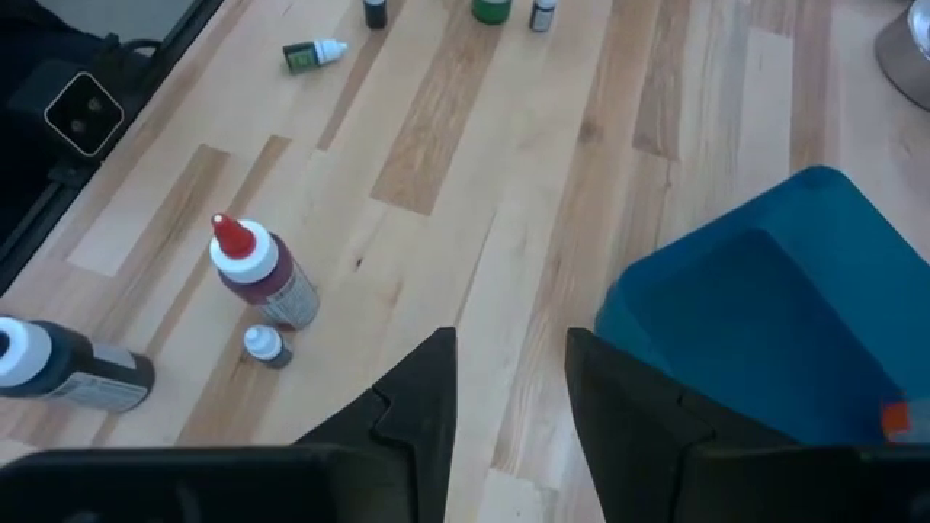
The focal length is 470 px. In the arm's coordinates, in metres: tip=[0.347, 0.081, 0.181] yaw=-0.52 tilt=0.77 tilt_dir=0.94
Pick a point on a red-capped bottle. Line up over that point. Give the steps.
Red-capped bottle: pixel (263, 275)
Spot straight below the gripper: (449, 421)
Offset right in the picture ≈ -0.095 m
Offset up in the picture ≈ 0.057 m
Picture right, in the arm's axes = (cos(yaw), sin(yaw)) = (cos(-0.52), sin(-0.52)) = (0.868, -0.497)
Picture up, in the arm's axes = (-sin(yaw), cos(yaw)) = (0.497, 0.868)
Move = offset right × picture right + offset up × picture up = -0.095 × (0.868, -0.497) + 0.057 × (0.497, 0.868) = (-0.054, 0.097) m
Target = tip + move = (0.347, 0.081) + (-0.054, 0.097) = (0.293, 0.178) m
Distance to move = √((-0.054)² + 0.097²) = 0.111 m
Lined up before the move (within 0.02 m)? 0.111 ≥ 0.02, so no
